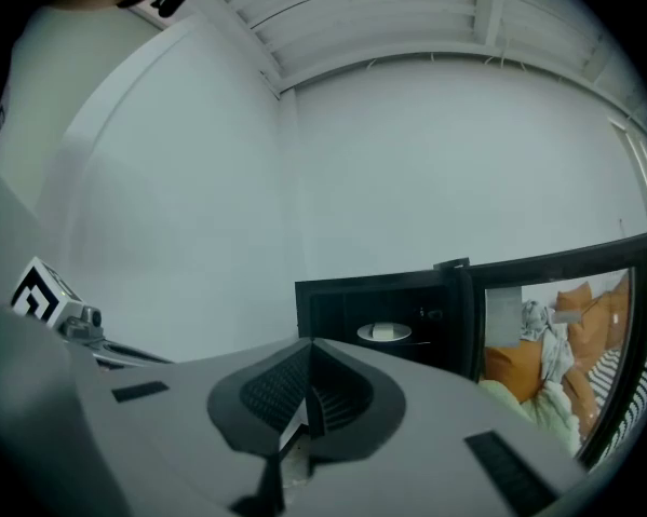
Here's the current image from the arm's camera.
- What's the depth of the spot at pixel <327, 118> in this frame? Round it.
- About 0.96 metres from the camera.
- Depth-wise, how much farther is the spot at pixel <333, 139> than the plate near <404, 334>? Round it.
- By about 0.54 metres.
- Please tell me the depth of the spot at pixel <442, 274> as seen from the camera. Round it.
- 0.28 metres from the camera.
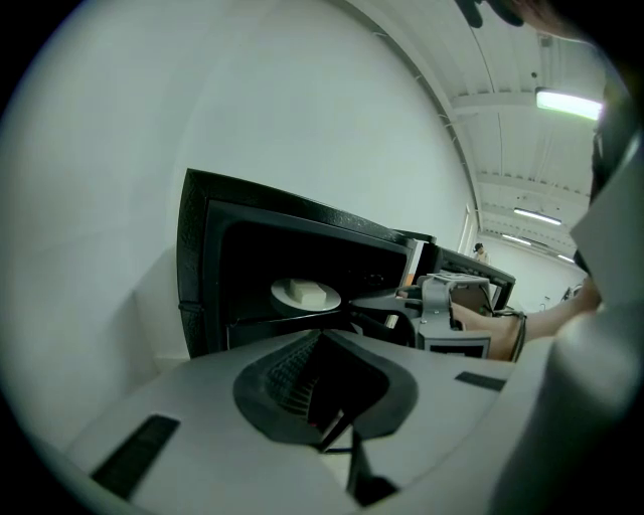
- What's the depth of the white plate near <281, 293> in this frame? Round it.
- About 0.29 metres from the camera.
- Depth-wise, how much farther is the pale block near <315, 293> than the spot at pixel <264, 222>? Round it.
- By about 0.18 metres.
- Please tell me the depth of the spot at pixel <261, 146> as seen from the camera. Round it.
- 0.46 metres from the camera.
